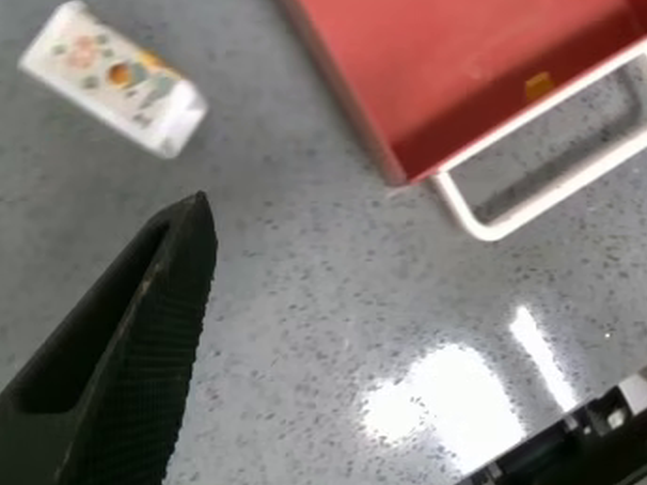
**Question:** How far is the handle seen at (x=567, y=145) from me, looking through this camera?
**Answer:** roughly 14.2 in

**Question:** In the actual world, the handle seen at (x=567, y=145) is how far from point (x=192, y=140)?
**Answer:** roughly 8.9 in

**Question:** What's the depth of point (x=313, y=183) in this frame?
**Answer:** roughly 14.2 in

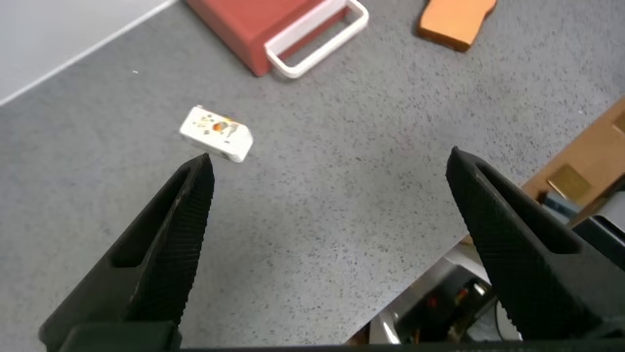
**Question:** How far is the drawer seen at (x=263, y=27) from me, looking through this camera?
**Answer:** roughly 15.5 in

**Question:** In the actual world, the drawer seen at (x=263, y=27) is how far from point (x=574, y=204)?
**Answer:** roughly 19.6 in

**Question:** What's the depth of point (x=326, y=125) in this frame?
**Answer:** roughly 17.1 in

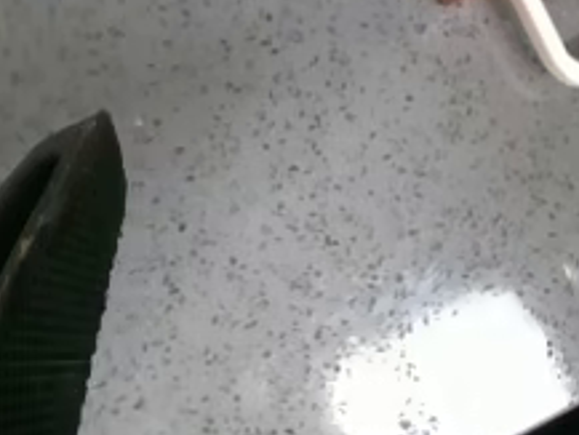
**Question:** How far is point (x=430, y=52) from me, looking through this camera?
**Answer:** roughly 13.7 in

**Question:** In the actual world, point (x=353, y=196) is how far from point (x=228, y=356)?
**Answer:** roughly 3.2 in

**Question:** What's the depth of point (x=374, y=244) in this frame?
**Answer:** roughly 13.9 in

